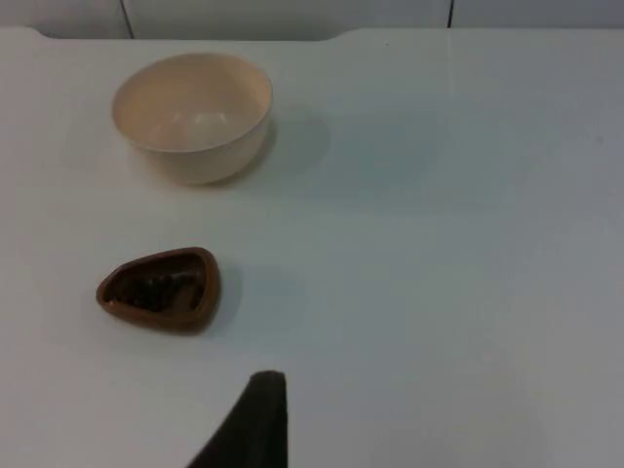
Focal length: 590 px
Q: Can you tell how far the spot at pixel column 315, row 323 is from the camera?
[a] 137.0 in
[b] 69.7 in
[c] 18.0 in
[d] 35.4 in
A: c
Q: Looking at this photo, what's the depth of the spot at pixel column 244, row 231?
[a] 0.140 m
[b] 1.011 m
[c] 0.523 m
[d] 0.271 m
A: c
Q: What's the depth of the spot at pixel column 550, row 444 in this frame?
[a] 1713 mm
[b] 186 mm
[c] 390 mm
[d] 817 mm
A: c
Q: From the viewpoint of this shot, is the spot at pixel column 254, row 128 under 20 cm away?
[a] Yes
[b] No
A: b
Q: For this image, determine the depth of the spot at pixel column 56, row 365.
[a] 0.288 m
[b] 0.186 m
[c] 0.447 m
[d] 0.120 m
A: c
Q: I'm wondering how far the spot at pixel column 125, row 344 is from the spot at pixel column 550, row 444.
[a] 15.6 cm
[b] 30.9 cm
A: b
